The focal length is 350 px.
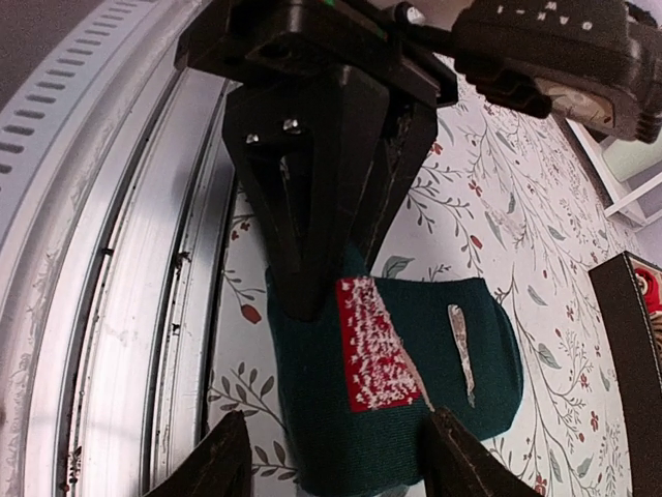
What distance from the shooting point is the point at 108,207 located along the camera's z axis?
121mm

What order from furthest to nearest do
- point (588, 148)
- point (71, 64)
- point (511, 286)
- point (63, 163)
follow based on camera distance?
point (588, 148) > point (511, 286) > point (71, 64) > point (63, 163)

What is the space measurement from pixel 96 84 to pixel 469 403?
24.5 centimetres

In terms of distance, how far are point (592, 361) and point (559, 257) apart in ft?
0.32

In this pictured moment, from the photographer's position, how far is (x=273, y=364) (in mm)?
126

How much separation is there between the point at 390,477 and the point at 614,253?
0.48 metres

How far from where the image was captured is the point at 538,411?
176 mm

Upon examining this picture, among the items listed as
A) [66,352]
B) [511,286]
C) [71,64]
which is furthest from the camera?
[511,286]

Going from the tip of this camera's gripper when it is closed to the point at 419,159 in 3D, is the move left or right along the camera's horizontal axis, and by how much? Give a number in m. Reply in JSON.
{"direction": "right", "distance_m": 0.029}

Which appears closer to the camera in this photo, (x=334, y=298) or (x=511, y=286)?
(x=334, y=298)

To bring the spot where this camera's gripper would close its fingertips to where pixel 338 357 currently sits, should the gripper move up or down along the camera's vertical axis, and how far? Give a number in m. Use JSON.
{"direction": "up", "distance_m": 0.020}

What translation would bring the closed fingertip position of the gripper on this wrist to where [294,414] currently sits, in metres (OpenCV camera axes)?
(-0.014, 0.002, 0.011)

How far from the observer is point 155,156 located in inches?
5.61

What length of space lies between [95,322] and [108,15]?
202mm

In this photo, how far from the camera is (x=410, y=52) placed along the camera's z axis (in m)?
0.11

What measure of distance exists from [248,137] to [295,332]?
0.07 meters

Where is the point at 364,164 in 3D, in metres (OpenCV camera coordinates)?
(0.009, -0.023, 0.098)

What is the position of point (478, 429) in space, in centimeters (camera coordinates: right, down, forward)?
(7.0, 8.8, 14.5)

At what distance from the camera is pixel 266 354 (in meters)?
0.13

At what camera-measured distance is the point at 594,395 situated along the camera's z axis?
0.701 feet

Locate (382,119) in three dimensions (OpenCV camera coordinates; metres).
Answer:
(0.014, -0.036, 0.096)

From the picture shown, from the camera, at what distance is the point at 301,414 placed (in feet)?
0.33

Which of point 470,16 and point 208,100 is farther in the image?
point 208,100

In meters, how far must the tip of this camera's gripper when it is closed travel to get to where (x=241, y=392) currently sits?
0.04

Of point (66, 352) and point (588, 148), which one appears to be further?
point (588, 148)

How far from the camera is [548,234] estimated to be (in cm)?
28.1

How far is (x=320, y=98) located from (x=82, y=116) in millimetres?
124
